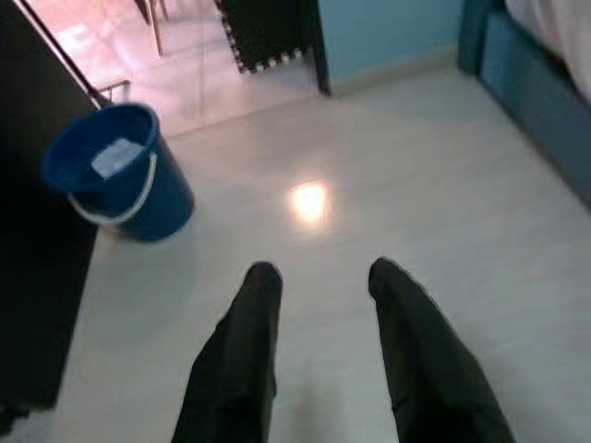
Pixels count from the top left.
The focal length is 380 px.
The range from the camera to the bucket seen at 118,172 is 0.801 m.
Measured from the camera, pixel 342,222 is 0.901 m away.
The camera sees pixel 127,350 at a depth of 0.837 m.
